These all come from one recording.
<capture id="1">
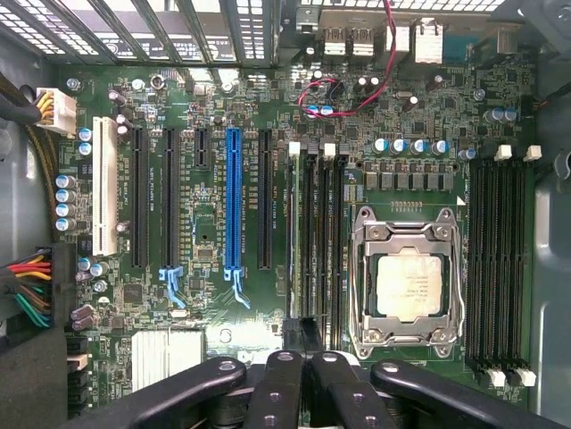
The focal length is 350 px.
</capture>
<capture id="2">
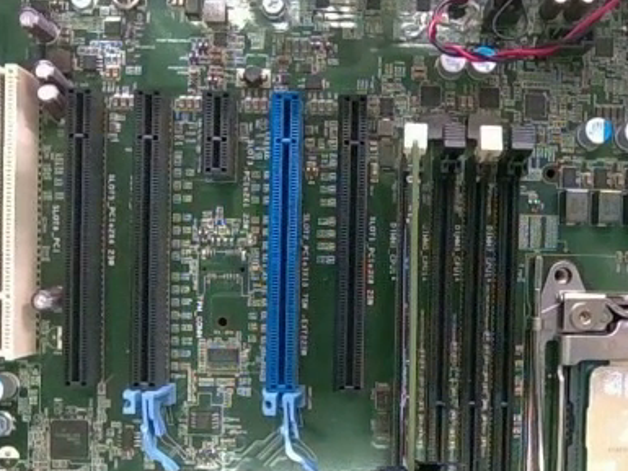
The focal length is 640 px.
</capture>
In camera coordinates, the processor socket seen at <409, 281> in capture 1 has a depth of 9.2 inches.
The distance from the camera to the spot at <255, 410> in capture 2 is 8.0 inches.
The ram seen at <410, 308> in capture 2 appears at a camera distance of 7.8 inches.
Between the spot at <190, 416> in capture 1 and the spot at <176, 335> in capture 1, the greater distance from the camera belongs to the spot at <176, 335> in capture 1.
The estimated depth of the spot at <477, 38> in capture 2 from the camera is 8.0 inches.
